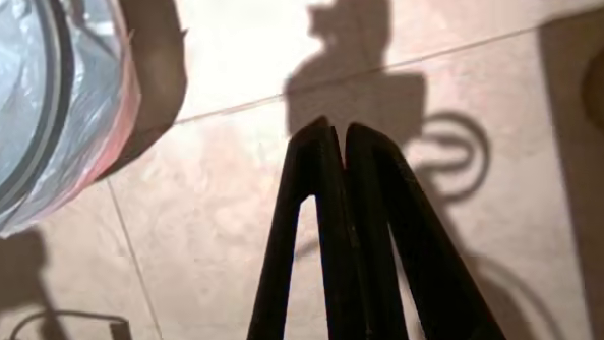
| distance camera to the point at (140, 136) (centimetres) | 70 |
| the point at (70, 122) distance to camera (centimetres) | 44 |
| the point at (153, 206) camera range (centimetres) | 72 |
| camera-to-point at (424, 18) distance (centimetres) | 67 |
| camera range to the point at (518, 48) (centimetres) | 67 |
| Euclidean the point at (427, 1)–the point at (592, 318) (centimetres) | 40 |
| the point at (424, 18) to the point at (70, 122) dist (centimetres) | 38 |
